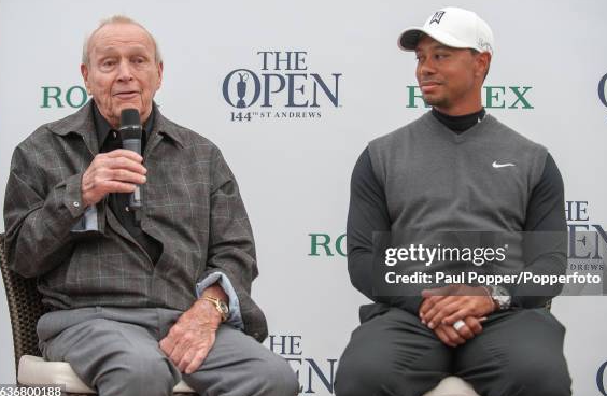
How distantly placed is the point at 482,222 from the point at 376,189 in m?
0.38

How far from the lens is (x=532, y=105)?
417cm

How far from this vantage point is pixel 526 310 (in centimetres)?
284

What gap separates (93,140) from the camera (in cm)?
296

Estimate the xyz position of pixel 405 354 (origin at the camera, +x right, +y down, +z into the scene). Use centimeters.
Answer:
(31, 48, 272)

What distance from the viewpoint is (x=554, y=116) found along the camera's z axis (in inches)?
164

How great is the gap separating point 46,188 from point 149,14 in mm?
1665

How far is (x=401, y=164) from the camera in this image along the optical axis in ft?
10.0

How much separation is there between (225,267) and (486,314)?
0.88 meters

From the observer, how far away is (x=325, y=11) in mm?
4243

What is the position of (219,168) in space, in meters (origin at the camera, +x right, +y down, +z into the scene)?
(-0.30, -0.11, 3.16)

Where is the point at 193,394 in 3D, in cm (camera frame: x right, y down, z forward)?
(-34, 60, 271)

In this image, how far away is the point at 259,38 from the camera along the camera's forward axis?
4.27m

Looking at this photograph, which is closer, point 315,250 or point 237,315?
point 237,315

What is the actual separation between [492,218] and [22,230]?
1521mm

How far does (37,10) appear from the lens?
4340mm

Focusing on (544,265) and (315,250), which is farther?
(315,250)

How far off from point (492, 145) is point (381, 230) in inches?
19.4

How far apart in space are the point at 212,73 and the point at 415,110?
3.25ft

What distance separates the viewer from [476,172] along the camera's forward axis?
3.02 metres

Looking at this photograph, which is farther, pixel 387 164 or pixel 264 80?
pixel 264 80
